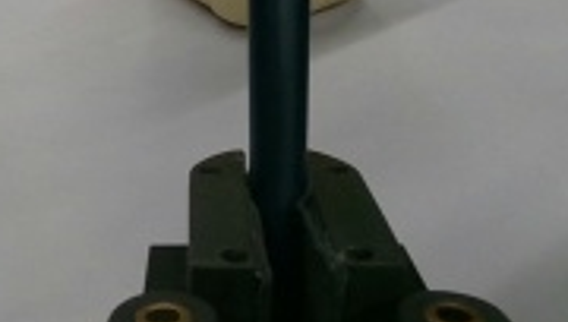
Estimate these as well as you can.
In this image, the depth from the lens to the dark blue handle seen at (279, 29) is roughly 0.080 m.
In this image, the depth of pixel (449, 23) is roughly 0.311 m.
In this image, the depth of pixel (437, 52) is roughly 0.293 m.
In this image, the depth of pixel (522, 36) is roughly 0.310 m.
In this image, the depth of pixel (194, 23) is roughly 0.288 m.
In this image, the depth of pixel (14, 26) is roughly 0.272 m.
